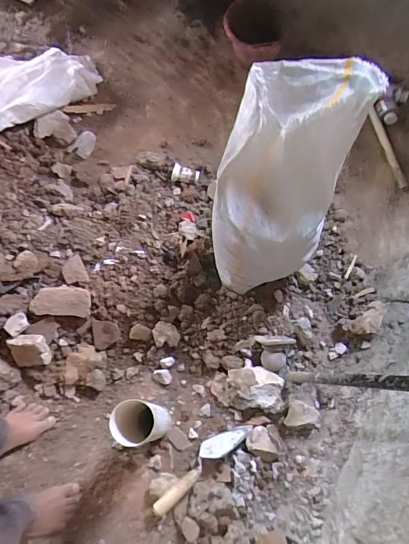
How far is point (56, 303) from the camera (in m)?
1.082
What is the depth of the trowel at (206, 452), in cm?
101.5
